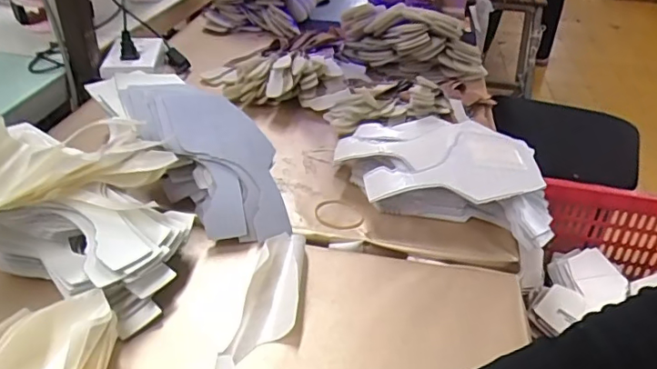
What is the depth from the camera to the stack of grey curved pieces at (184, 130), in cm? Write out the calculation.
Edges: (137, 70), (267, 239)
Physical span across the line of sight ≈ 21.5 cm
Span in the image = sqrt((267 - 137)^2 + (239 - 70)^2) = 213 px
Focal length ≈ 540 px
Depth = focal length * physical span / span in the image = 540 * 21.5 / 213 = 54.5 cm
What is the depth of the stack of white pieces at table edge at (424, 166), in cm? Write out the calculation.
Edges: (336, 145), (546, 202)
Physical span across the line of sight ≈ 22.2 cm
Span in the image = sqrt((546 - 336)^2 + (202 - 145)^2) = 218 px
Depth = focal length * physical span / span in the image = 540 * 22.2 / 218 = 55.0 cm
